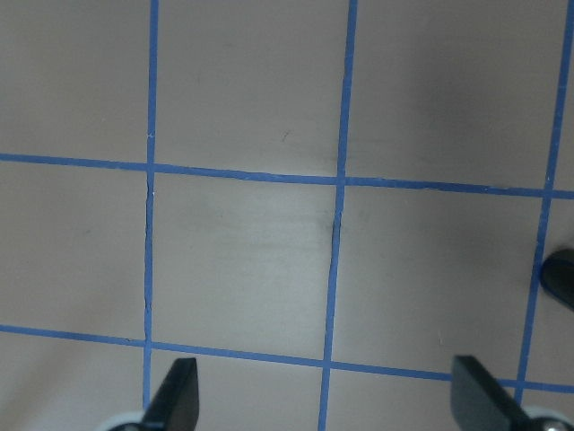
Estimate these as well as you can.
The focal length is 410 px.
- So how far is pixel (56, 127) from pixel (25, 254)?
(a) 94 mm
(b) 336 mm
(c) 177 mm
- c
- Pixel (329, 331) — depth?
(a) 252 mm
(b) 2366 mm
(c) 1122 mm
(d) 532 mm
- d
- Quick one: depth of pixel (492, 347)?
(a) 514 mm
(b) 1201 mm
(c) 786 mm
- a
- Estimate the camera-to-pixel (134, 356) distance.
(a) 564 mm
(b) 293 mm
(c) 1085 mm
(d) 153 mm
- a
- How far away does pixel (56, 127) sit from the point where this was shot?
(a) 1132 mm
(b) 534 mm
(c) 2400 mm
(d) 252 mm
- b
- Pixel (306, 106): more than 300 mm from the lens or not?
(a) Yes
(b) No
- a
